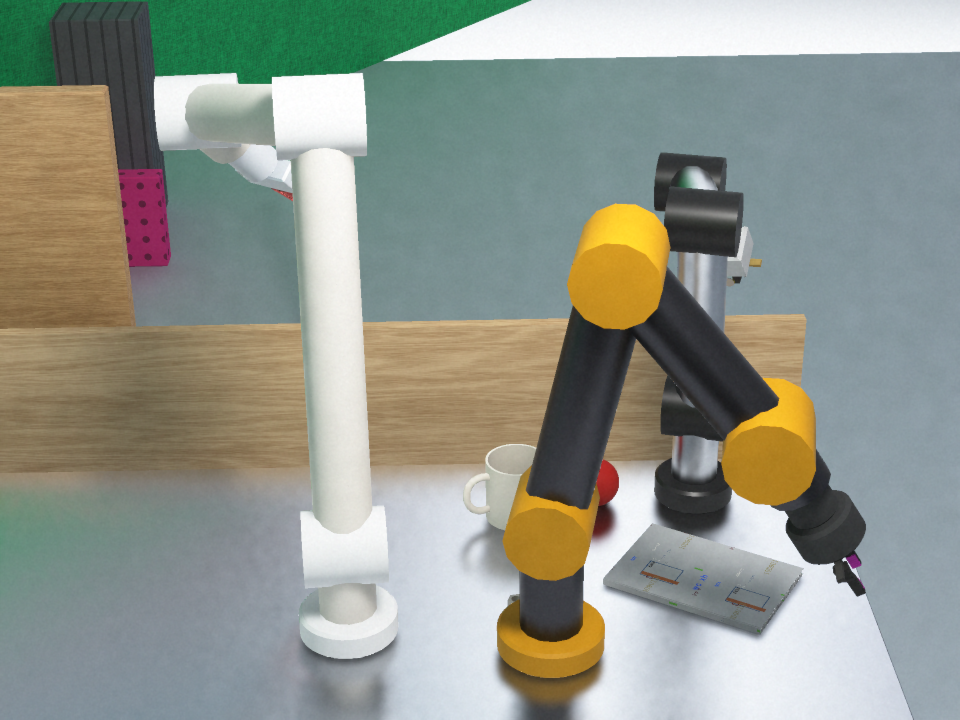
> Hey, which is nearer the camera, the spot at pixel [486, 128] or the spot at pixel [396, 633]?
spot at pixel [396, 633]
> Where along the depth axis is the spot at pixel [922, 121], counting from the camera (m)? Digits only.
5.80
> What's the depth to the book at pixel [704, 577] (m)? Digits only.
2.16
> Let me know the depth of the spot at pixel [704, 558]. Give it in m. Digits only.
2.20
